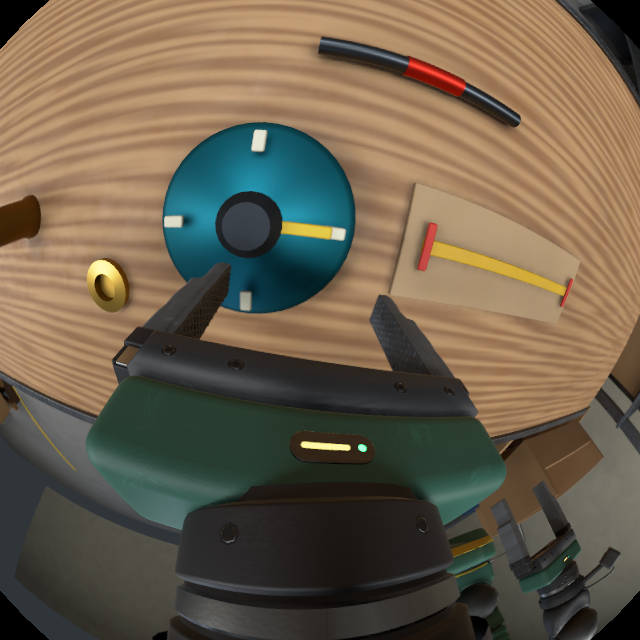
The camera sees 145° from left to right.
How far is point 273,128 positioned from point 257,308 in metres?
0.155

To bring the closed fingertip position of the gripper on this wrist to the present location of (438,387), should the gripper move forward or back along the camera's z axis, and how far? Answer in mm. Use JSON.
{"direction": "back", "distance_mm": 105}

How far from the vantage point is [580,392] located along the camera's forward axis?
18.21 inches

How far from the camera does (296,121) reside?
0.175 meters

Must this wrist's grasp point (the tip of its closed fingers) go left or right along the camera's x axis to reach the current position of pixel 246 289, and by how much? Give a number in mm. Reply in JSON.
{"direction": "left", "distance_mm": 52}

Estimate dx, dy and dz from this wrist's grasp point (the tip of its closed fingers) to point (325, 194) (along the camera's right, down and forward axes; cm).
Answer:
(1.6, -7.7, -0.5)

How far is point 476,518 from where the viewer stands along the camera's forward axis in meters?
4.111

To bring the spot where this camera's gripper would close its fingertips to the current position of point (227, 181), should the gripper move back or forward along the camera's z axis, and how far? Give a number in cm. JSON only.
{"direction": "back", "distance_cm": 1.9}

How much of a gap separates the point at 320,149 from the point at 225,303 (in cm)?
15.5

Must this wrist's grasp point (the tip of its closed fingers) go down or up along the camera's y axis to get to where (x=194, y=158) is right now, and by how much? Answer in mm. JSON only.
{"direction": "up", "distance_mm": 109}

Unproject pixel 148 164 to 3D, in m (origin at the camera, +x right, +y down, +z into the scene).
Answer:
(-0.170, -0.154, 0.176)

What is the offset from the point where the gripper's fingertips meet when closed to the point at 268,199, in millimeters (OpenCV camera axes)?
(-25, -67, -19)

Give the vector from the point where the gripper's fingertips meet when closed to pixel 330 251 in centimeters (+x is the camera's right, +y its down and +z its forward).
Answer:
(2.1, -3.7, 1.8)

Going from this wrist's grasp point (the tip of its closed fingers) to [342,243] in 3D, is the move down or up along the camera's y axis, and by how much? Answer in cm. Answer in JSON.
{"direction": "up", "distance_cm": 4.3}

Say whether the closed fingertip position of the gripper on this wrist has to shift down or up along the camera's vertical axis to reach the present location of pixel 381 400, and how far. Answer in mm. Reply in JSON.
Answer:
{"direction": "down", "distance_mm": 43}

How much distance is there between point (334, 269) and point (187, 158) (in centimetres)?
15.9

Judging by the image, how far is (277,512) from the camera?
0.099 feet

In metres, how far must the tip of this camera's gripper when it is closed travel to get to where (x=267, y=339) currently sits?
0.116

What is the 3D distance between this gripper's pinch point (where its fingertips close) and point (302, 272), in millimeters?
32

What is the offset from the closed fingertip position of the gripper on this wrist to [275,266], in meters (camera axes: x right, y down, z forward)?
(-0.025, -0.024, 0.018)
